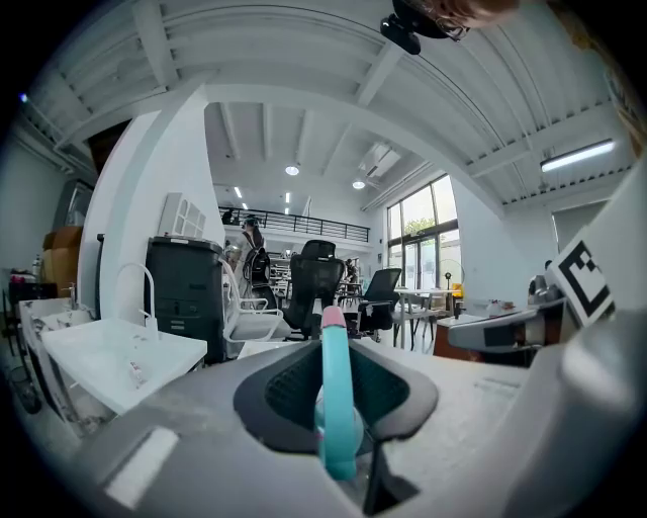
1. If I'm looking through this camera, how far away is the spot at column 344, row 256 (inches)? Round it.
Around 268 in.
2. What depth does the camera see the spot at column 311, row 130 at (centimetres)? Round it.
About 400 cm from the camera.
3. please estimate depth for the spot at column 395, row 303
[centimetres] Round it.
That's 136 cm.
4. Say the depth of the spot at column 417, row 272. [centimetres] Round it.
Close to 479 cm.
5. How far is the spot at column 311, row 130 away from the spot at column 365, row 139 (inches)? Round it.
~70 in
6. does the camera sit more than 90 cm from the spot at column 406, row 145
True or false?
true
